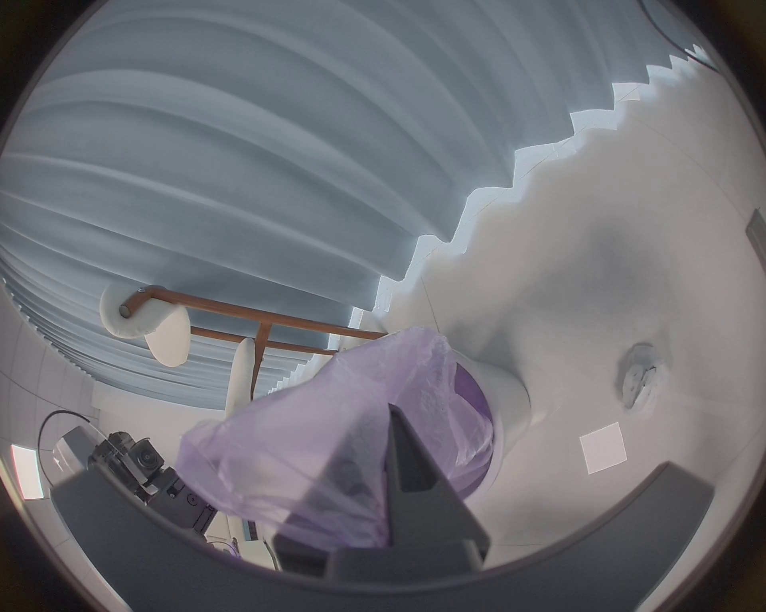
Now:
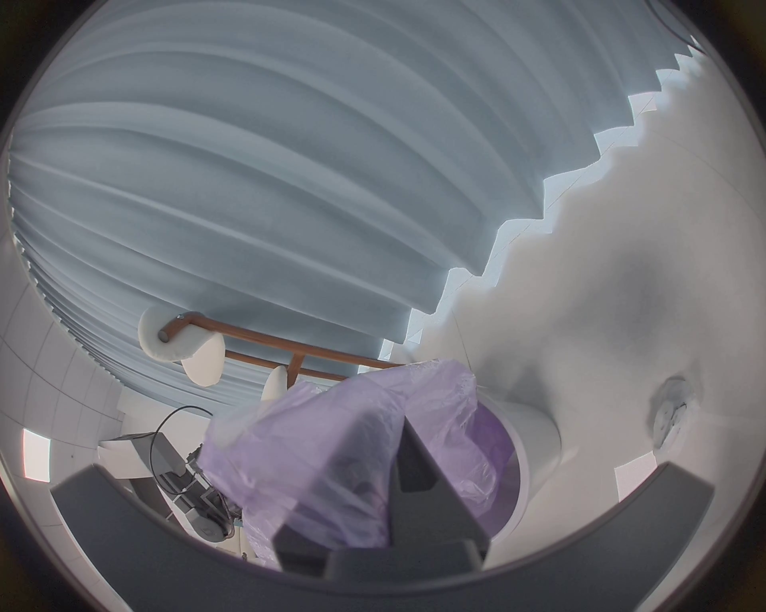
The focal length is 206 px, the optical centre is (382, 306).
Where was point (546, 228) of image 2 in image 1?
[515, 197]
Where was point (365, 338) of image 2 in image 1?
[334, 305]
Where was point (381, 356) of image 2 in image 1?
[351, 324]
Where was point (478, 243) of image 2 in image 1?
[448, 210]
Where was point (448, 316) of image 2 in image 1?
[416, 283]
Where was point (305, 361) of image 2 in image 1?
[272, 332]
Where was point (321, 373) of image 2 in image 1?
[290, 345]
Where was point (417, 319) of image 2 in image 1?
[386, 286]
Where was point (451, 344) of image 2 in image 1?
[420, 310]
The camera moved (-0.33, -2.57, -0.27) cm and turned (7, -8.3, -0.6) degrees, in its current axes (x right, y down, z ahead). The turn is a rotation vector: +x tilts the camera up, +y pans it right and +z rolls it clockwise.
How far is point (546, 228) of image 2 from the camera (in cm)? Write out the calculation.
Same point in image 1: (515, 197)
Lens distortion: too large to triangulate
Estimated depth ≈ 41.1 cm
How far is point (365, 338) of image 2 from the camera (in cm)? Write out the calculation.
Same point in image 1: (334, 305)
Lens distortion: small
Without the rotation = (334, 305) rotated by (-7, 8.3, 0.6) degrees = (364, 330)
Parallax in y = 330 - 338 = -8 px, too small to triangulate
Estimated depth ≈ 82.6 cm
